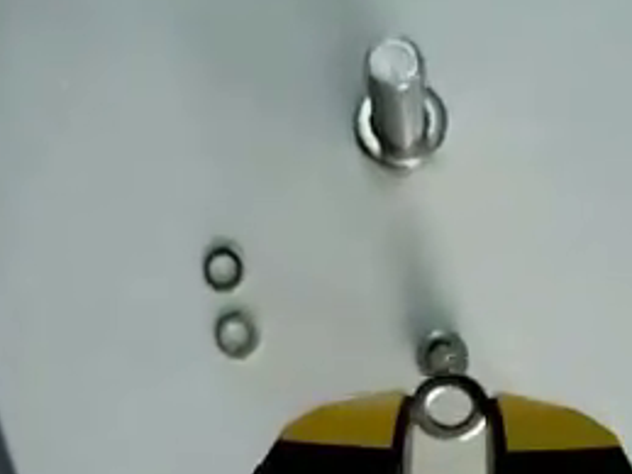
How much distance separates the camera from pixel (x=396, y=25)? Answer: about 22.2 centimetres
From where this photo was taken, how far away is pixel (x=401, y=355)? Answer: about 19.8 centimetres
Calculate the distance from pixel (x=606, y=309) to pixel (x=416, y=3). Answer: about 16.2 centimetres
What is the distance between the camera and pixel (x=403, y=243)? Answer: about 20.5 centimetres
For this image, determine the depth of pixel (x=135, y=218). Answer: about 23.0 centimetres
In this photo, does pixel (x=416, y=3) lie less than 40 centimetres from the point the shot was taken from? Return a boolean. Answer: true
